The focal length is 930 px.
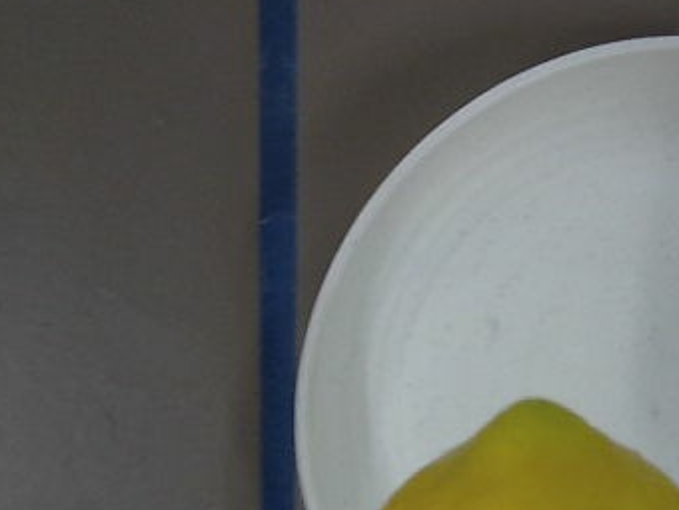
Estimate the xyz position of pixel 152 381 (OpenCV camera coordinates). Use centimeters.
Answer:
(-5.1, 3.5, 26.5)

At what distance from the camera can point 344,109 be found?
0.255 metres

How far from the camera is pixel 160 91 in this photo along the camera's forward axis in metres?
0.257

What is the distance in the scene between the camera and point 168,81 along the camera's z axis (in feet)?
0.843

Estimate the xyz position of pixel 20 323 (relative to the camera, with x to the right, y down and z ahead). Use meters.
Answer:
(-0.086, 0.019, 0.266)

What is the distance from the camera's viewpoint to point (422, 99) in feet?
0.832

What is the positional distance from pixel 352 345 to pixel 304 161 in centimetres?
5.2

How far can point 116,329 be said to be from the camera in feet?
0.867

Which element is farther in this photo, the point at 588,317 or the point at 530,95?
the point at 588,317

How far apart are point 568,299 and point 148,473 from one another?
12.8cm

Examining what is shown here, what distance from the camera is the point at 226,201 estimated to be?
0.259m

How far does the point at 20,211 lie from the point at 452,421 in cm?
12.9

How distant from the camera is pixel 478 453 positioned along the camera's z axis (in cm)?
14.4

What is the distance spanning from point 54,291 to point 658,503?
7.17 inches

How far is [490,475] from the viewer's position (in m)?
0.136

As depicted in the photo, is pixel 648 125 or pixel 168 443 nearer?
pixel 648 125

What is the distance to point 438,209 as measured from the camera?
0.809 ft

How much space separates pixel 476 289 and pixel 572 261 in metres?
0.028

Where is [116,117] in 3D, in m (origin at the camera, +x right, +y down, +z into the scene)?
(-0.058, -0.036, 0.259)
